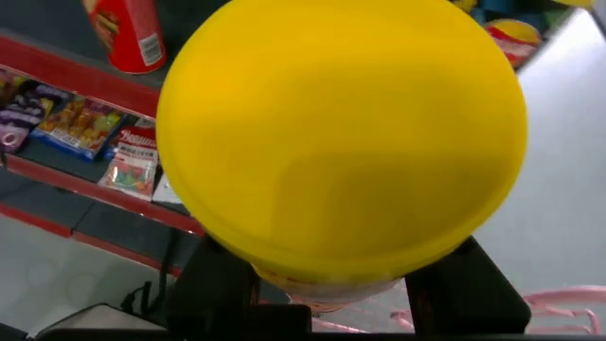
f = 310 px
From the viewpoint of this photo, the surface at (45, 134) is 28.6 inches away.
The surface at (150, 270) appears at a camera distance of 42.2 inches.
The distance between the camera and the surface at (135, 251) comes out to 40.8 inches.
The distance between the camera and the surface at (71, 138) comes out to 28.5 inches.
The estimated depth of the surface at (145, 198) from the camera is 28.0 inches.
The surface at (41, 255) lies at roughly 41.8 inches from the camera.
